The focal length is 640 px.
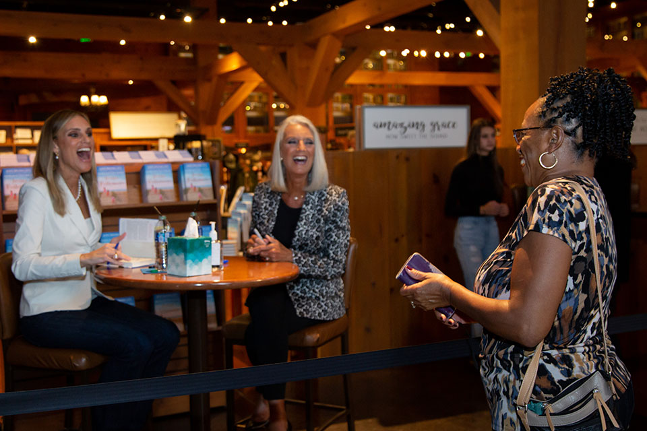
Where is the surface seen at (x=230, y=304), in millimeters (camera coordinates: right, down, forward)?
(-670, 641, 4578)

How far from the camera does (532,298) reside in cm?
136

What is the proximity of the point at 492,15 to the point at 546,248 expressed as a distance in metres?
4.34

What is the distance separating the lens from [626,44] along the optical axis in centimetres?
1082

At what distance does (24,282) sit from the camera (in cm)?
271

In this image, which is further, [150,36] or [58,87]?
[58,87]

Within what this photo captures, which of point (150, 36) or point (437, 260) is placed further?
point (150, 36)

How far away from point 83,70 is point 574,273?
11.6 meters

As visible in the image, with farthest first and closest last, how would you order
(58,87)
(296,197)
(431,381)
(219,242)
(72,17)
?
(58,87), (72,17), (431,381), (296,197), (219,242)

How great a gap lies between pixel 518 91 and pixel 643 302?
5.28 feet

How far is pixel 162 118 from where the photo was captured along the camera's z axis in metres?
13.5

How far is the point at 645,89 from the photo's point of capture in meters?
11.2

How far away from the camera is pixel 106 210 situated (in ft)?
12.0

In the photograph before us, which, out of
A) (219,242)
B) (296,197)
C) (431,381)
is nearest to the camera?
(219,242)

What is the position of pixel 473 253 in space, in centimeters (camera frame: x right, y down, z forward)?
(94, 24, 402)

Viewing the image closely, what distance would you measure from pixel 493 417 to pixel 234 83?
13.6m

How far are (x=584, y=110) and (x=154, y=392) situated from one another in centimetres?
133

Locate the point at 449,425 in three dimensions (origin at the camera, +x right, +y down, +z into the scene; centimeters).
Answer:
(64, 107, 324)

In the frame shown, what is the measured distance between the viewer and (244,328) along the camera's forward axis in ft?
9.71

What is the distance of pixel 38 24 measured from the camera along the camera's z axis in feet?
27.6

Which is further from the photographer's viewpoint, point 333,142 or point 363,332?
point 333,142

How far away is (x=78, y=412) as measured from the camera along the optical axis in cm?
349

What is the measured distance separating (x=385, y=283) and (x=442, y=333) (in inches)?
22.4
